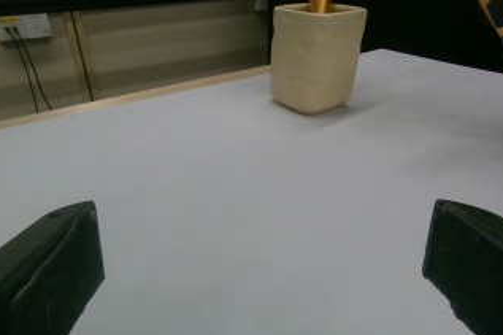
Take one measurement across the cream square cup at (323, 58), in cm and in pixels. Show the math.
Physical size ≈ 9.7 cm
Edges: (271, 57), (357, 60)
Size in the image = √((357 − 271)² + (60 − 57)²) = 86 px
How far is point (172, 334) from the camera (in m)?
0.175
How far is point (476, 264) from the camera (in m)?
0.076
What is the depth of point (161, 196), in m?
0.274
